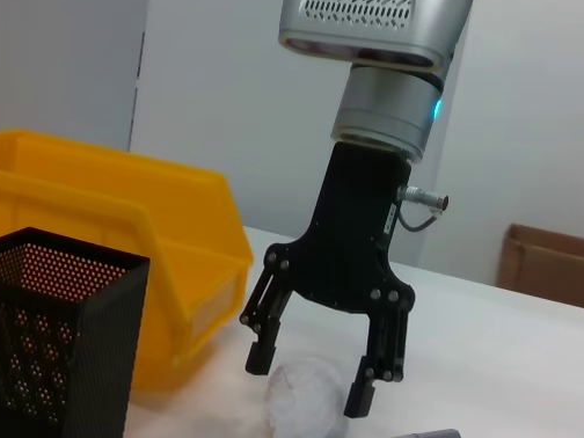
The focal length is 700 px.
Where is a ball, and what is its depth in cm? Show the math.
Pixel: (306, 396)
Edge pixels: (265, 396), (345, 396)
Size in pixels = 345 - 265 = 80 px
Actual size ≈ 4.5 cm
Depth = focal length · actual size / size in pixels = 700 · 4.5 / 80 = 39.4 cm
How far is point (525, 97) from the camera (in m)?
2.502
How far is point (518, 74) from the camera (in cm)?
248.4
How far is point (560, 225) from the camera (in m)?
2.624
